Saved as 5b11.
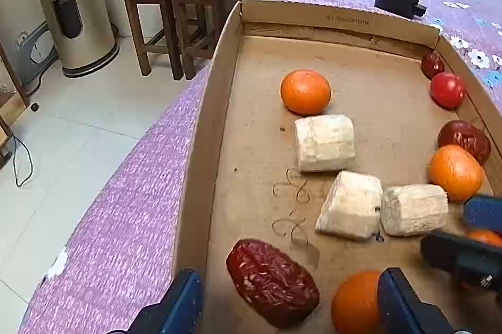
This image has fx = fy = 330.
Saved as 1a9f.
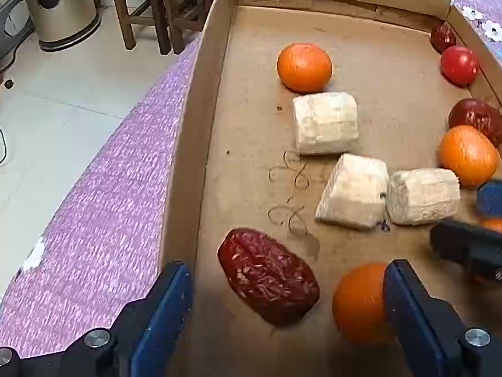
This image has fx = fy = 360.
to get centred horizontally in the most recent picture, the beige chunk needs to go left.
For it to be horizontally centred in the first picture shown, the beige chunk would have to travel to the left.
